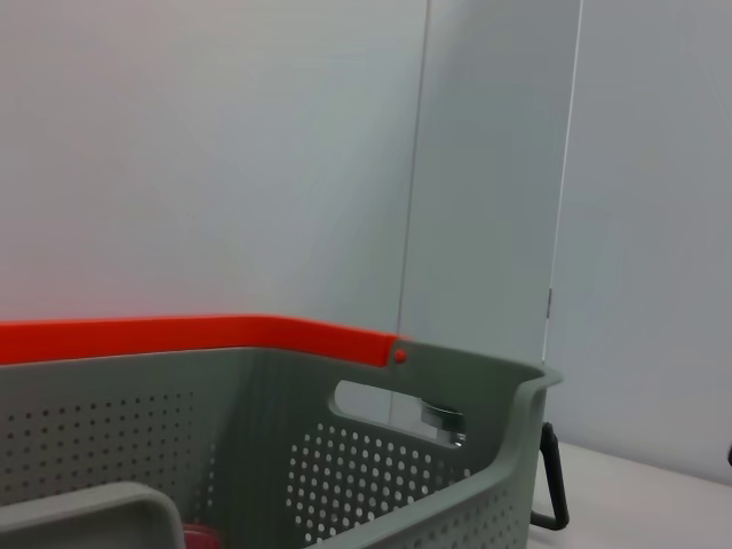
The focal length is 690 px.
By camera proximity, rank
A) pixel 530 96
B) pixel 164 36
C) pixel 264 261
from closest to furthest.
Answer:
pixel 164 36, pixel 264 261, pixel 530 96

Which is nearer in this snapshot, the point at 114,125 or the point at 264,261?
the point at 114,125

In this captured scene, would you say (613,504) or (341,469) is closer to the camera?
(341,469)

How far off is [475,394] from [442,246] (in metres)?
0.335

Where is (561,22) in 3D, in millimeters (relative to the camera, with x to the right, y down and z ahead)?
(262, -334, 913)

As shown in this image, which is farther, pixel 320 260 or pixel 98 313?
pixel 320 260

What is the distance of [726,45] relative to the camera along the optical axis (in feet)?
2.815

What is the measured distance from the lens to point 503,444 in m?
0.333

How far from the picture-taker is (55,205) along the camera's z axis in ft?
1.404

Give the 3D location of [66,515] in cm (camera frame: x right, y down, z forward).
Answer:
(-6.5, 5.2, 15.6)

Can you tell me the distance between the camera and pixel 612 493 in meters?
0.780

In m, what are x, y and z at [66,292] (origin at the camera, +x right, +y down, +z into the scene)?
(-0.183, 0.008, 0.440)

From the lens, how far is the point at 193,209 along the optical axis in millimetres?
504

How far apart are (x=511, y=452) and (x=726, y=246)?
66.4cm

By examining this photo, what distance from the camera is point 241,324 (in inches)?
20.44

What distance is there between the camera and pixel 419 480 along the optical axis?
0.460 meters

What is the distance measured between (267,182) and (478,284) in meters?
0.353

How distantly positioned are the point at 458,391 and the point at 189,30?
30.5 centimetres

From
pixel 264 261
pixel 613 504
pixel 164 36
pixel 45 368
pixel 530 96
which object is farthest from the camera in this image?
pixel 530 96

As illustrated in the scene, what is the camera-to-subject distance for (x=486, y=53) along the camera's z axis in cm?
77.0

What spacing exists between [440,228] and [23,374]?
0.453m

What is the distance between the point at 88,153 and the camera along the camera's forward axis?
440mm

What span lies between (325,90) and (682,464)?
66.1 cm
